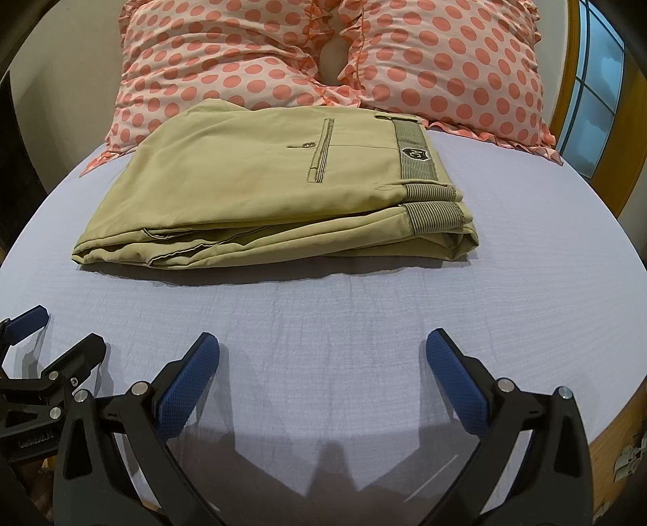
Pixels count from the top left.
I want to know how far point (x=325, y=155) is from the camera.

~18.9 centimetres

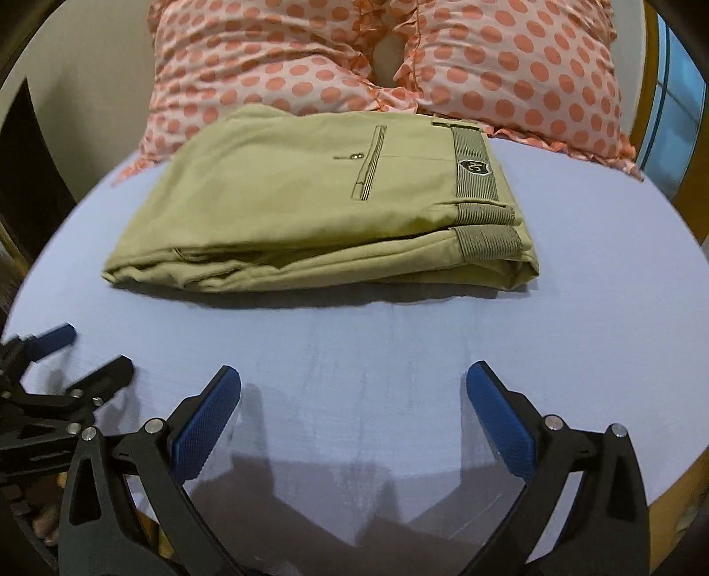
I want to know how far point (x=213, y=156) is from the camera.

~22.3 centimetres

